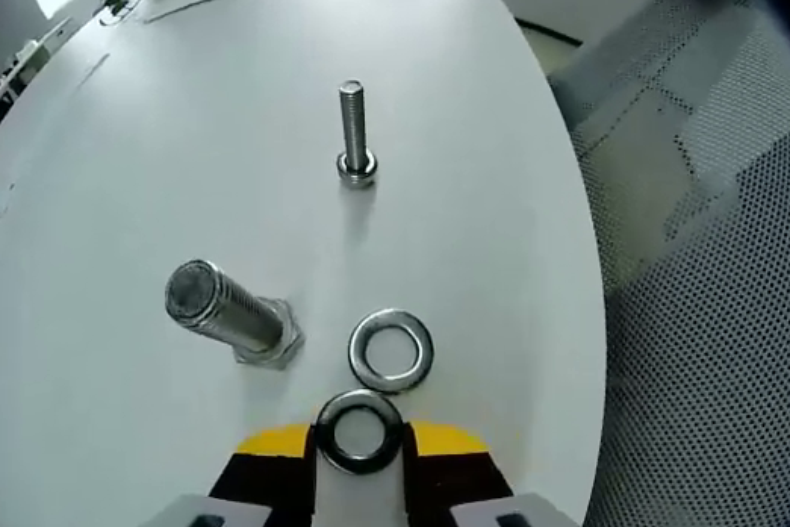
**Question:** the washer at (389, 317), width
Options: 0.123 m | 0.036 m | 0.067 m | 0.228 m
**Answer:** 0.036 m

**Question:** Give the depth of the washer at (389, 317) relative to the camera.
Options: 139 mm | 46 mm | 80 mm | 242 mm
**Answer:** 139 mm

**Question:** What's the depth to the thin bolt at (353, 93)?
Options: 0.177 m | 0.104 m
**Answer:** 0.104 m

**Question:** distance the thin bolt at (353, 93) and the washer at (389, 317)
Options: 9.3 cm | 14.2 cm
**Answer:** 9.3 cm

